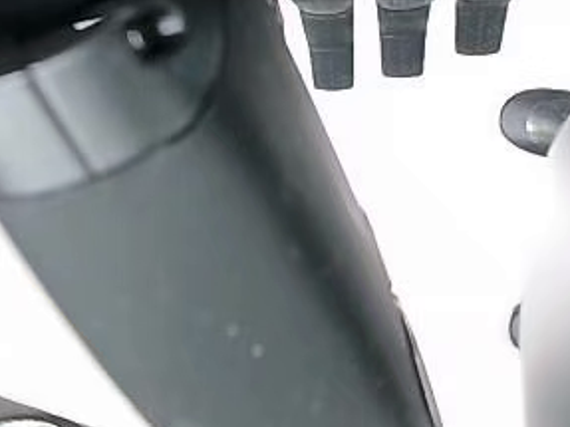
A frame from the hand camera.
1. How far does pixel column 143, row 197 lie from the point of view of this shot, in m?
Around 0.07 meters.
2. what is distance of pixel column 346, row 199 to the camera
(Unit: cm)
Around 9 centimeters.
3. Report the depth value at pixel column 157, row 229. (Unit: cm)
Around 7 centimeters.
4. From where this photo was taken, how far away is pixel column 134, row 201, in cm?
Around 7 centimeters.
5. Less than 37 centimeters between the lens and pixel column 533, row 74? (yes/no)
No.
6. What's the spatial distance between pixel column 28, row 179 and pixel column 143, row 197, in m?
Around 0.01 meters.
